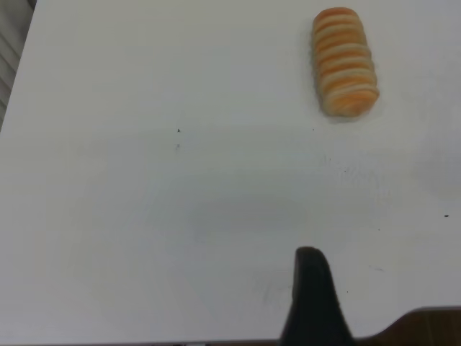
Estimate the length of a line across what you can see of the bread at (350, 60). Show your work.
Physical size ≈ 6.1 cm
Edge pixels: (316, 68), (370, 56)
Size in the image = √((370 − 316)² + (68 − 56)²) = 55 px
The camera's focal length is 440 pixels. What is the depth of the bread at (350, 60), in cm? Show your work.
Depth = focal length × physical size / size in the image = 440 × 6.1 / 55 = 48.8 cm
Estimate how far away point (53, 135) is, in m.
0.516
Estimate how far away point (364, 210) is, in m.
0.449
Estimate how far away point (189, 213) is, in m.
0.460
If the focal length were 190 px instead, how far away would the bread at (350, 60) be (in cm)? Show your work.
Depth = focal length × physical size / size in the image = 190 × 6.1 / 55 = 21.1 cm
